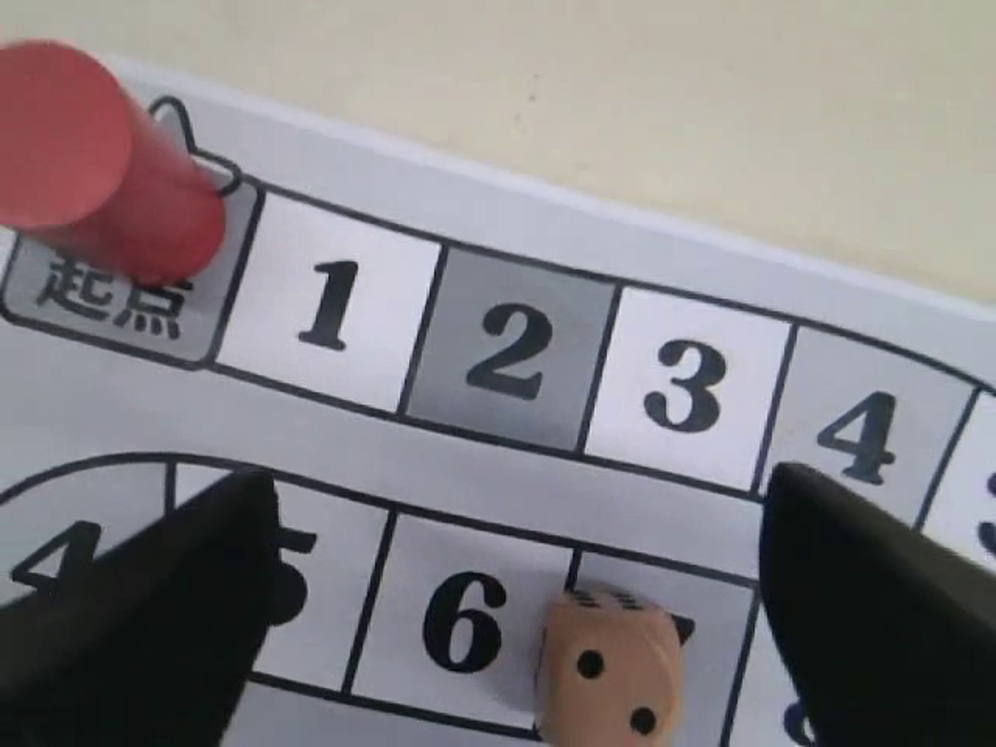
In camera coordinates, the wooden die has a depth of 162 millimetres.
